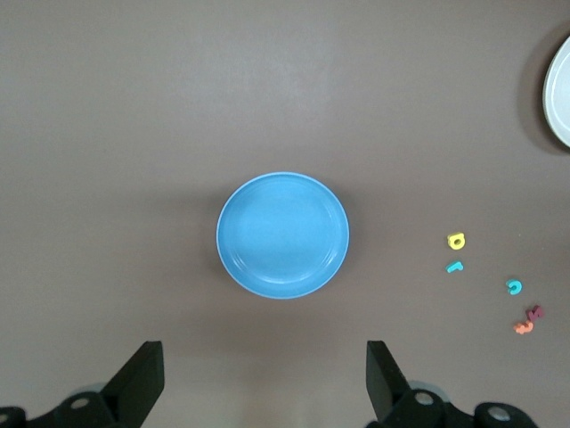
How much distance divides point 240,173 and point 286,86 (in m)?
0.14

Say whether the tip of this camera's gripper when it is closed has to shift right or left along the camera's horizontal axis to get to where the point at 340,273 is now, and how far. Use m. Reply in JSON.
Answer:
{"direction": "right", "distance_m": 0.096}

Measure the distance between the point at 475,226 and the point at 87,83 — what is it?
2.024 feet

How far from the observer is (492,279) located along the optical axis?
22.84 inches

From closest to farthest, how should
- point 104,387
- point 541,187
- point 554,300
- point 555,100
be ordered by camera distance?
point 104,387 → point 555,100 → point 541,187 → point 554,300

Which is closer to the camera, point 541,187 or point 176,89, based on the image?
point 176,89

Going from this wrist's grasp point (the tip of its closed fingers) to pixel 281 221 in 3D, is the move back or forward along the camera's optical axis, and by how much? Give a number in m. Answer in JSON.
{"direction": "forward", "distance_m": 0.366}

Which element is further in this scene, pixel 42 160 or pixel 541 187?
pixel 541 187

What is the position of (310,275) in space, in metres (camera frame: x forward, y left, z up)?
(0.548, -0.036, -0.091)

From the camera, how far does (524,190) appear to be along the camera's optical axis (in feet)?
1.79

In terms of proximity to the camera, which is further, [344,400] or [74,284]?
[344,400]

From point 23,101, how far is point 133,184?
0.18m

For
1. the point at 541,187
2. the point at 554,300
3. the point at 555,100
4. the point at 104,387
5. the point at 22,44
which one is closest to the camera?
the point at 104,387

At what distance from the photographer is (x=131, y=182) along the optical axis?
1.665ft

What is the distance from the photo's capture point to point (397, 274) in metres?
0.57

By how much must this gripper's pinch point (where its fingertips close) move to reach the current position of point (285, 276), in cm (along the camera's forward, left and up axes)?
(38.6, -0.7, -3.1)

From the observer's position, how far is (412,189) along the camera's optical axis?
0.53 meters

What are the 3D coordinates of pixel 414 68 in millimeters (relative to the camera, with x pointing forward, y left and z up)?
(491, -181, 214)

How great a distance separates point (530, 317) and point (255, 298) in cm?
48.2

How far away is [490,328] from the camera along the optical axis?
23.78 inches

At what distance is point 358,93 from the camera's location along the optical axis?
0.49m

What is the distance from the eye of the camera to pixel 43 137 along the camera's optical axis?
0.48m

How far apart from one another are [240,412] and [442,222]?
0.48m

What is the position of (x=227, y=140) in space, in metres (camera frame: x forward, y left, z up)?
(0.501, 0.087, 0.112)

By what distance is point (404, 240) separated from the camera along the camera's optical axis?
0.55m

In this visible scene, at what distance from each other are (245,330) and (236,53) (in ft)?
1.40

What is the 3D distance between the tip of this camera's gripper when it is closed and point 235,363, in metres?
0.47
